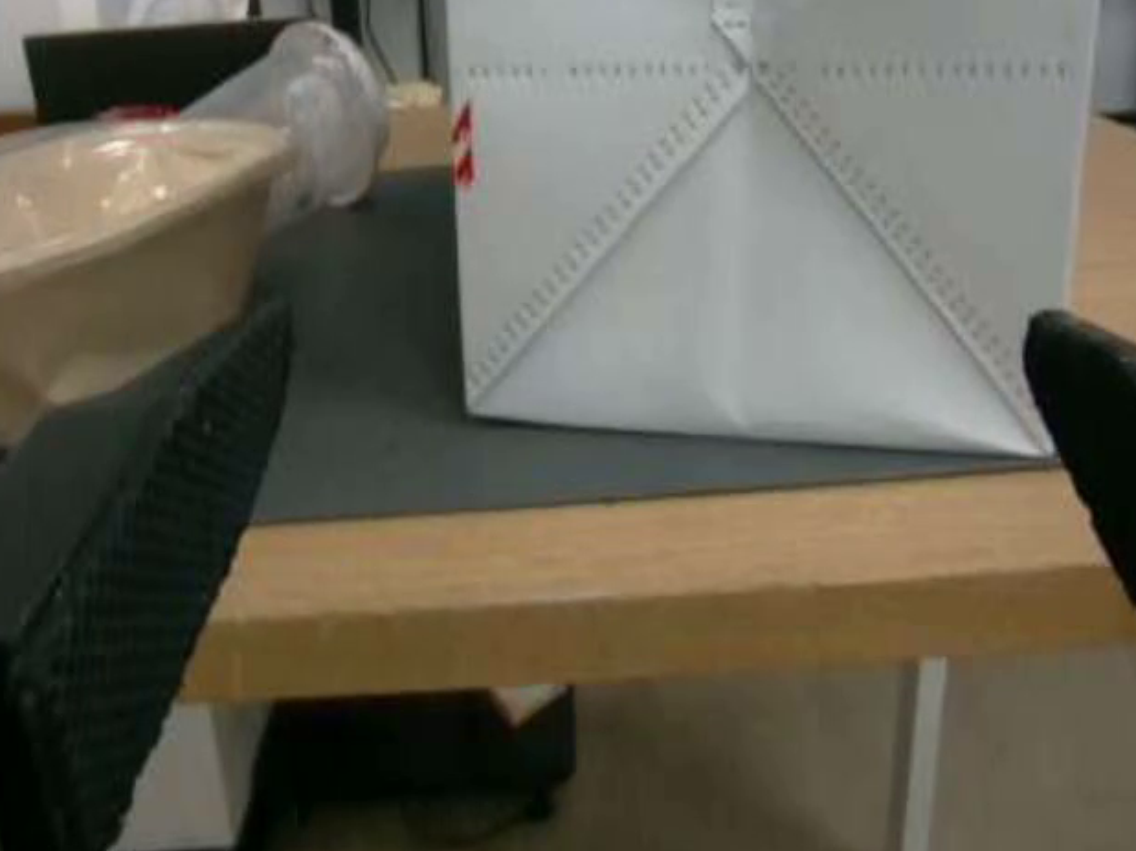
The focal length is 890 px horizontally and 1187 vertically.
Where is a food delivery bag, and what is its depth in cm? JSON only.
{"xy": [760, 32], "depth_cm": 25.7}
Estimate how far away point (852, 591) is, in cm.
22.5
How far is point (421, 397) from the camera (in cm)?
33.1
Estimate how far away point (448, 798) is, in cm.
116.9
